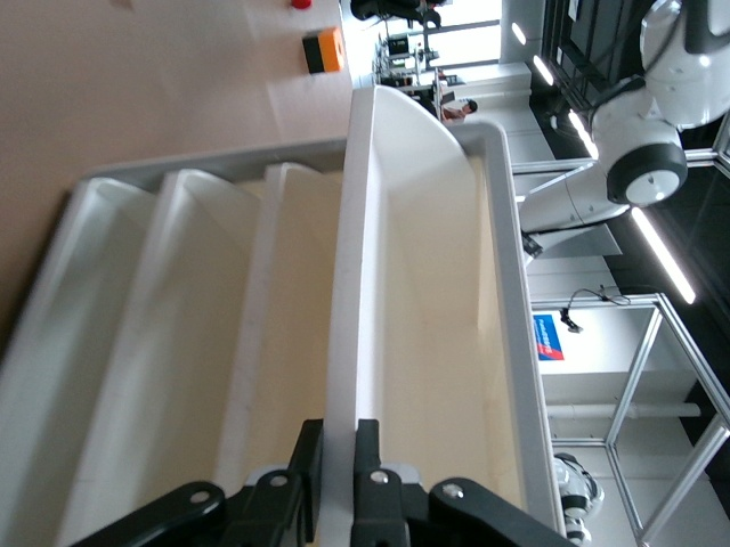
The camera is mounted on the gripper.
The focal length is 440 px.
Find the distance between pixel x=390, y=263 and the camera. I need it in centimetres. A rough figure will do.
Approx. 28 cm.
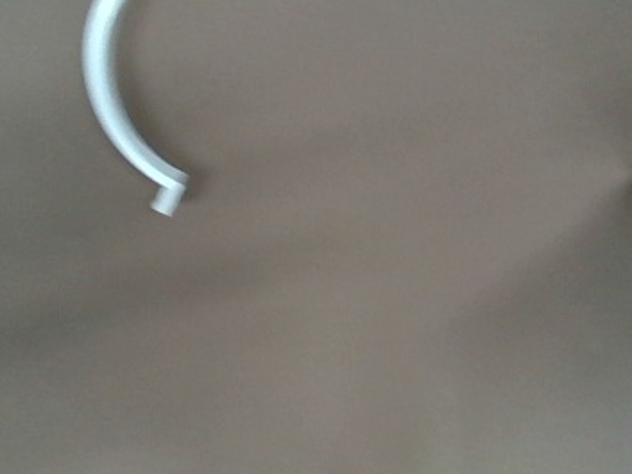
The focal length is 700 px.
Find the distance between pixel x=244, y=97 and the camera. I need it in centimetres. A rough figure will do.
Approx. 45 cm.
